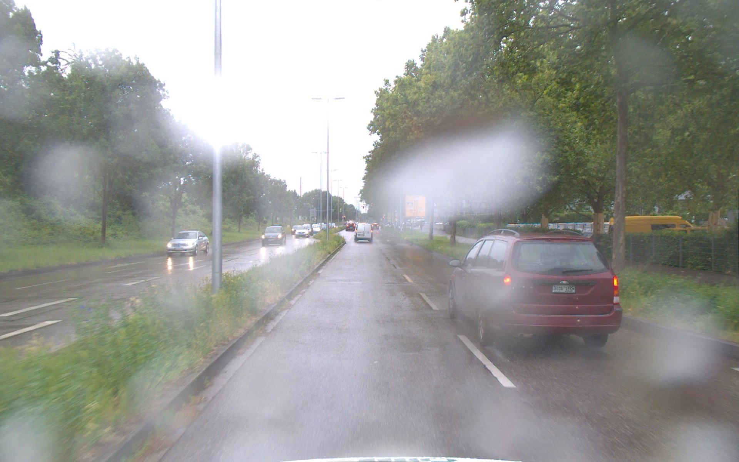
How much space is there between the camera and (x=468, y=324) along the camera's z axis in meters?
8.80

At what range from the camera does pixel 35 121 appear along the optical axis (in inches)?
1127

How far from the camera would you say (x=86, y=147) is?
1444 inches

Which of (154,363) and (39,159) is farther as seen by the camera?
(39,159)

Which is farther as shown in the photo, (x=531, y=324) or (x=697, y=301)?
(x=697, y=301)

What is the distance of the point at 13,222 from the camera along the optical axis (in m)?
38.5

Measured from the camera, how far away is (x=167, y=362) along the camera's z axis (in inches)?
184

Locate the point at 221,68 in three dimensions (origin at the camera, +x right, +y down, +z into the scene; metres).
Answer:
(-2.65, -2.61, 10.70)

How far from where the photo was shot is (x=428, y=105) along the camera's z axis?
28078mm

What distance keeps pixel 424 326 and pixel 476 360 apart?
2460 millimetres

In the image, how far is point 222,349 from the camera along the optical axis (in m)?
6.92

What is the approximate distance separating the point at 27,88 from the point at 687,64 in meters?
23.8

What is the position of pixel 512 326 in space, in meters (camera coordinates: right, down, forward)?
(1.58, 1.09, 7.17)

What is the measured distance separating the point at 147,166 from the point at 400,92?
18130 millimetres

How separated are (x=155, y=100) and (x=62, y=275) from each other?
584 inches

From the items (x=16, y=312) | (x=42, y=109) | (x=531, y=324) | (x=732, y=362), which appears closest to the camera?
(x=531, y=324)

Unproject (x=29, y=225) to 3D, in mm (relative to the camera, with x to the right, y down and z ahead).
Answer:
(-22331, -142, 40143)

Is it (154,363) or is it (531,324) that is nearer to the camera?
(154,363)

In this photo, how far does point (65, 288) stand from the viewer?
5.20 metres

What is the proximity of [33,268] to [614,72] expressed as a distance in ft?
70.4

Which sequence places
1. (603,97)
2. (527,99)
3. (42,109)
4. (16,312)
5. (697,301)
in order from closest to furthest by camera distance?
(697,301) → (16,312) → (603,97) → (42,109) → (527,99)

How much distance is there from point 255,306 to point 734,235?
20.2 meters

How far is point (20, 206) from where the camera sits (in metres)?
41.2
